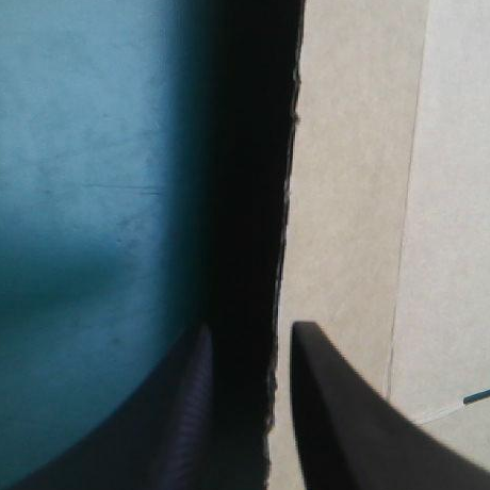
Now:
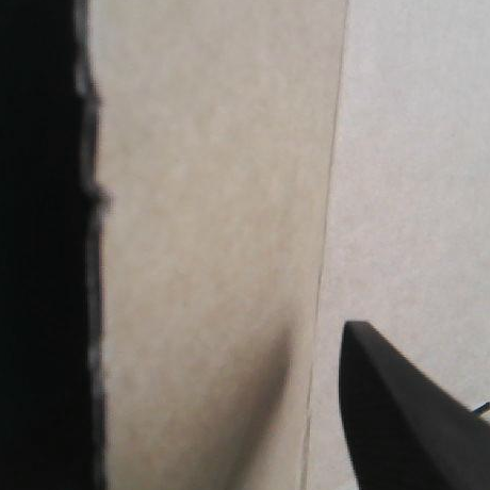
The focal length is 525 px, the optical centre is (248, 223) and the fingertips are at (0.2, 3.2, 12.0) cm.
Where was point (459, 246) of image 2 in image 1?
out of view
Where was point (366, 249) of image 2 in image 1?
[433, 227]
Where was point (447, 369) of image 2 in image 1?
out of view
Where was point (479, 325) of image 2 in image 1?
out of view
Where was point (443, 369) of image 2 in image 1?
out of view
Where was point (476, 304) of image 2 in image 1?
out of view
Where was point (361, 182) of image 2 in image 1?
[430, 178]
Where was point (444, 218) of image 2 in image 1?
[488, 215]
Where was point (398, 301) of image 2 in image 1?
[455, 272]
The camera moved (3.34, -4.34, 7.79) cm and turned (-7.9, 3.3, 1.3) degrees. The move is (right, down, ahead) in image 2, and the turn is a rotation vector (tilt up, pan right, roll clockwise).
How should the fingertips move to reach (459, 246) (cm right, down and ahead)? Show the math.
Match in image 1: out of view, so can't triangulate
Depth by eye ≈ 21.1 cm
Right of the camera = (x - centre x) × depth / focal length = (459 - 248) × 21.1 / 525 = 8.5 cm
Down from the camera = (y - centre y) × depth / focal length = (246 - 223) × 21.1 / 525 = 0.9 cm
Offset = (right, down, depth) - fingertips = (8.5, 0.9, 21.1) - (0.2, 3.2, 12.0) = (8.3, -2.3, 9.1) cm
Would the fingertips close on that exact spot? no
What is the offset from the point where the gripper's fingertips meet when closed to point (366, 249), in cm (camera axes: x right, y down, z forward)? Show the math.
Match in image 1: (433, 227)
Lens distortion: small
With the camera's turn undone = (433, 227) rotated by (7.9, -3.3, -1.3) degrees = (400, 151)
Parallax in y = 151 - 249 = -98 px
Pixels from centre = 151 - 223 = -72 px
Depth = (focal length × move down - pixels from centre × move ahead) / parallax = (525 × (-4.34) - (-72) × 7.79) / (-98) = (-2278.5 - (-560.88)) / (-98) = -1717.62 / (-98) = 17.5 cm
Right of the camera = (x - centre x) × depth / focal length = (366 - 248) × 17.5 / 525 = 3.9 cm
Down from the camera = (y - centre y) × depth / focal length = (249 - 223) × 17.5 / 525 = 0.9 cm
Offset = (right, down, depth) - fingertips = (3.9, 0.9, 17.5) - (0.2, 3.2, 12.0) = (3.7, -2.3, 5.5) cm
Would the fingertips close on that exact spot? no
